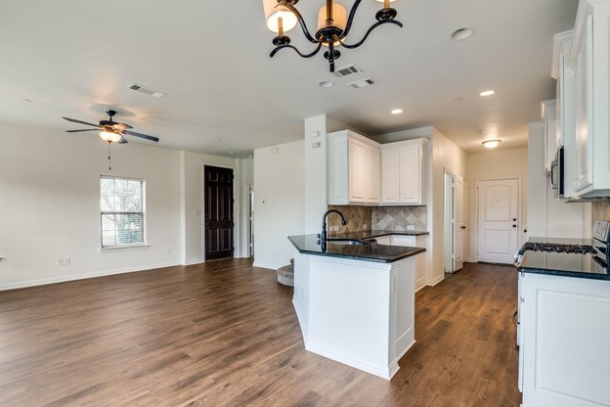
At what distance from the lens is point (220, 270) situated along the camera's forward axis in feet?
21.6

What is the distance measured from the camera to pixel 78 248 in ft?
18.9

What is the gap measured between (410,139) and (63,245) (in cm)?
657

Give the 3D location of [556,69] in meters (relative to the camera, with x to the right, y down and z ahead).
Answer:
(2.16, -1.14, 2.64)

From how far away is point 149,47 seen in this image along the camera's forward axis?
2629 mm

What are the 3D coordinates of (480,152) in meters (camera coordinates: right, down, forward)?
(4.36, -1.28, 7.64)

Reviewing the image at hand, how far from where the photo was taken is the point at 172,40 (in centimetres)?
253

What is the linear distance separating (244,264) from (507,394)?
5.83m

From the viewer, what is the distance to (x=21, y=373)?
2467 mm

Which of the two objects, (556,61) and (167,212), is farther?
(167,212)

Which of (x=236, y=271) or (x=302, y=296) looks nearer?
(x=302, y=296)

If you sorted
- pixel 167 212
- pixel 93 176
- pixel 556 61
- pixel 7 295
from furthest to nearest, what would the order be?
pixel 167 212 > pixel 93 176 > pixel 7 295 > pixel 556 61

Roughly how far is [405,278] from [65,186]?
20.1 feet

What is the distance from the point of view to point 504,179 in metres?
7.35

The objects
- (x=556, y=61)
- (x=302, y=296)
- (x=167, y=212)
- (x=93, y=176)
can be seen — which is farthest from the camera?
(x=167, y=212)

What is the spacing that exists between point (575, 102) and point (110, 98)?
465 centimetres

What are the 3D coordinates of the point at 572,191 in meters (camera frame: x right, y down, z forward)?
(1.92, -0.09, 2.21)

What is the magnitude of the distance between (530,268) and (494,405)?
1.00 meters

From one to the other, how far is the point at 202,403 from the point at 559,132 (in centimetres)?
345

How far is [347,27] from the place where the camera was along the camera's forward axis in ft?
5.14

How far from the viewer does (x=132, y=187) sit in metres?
6.60

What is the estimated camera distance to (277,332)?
10.8 ft

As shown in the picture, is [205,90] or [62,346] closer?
[62,346]
